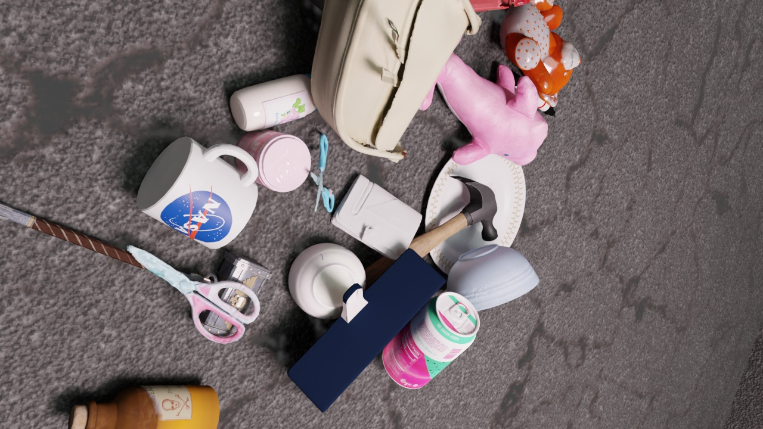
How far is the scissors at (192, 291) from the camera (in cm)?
61.7
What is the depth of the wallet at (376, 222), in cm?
77.1
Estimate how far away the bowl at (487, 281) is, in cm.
87.6
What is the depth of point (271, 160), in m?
0.616
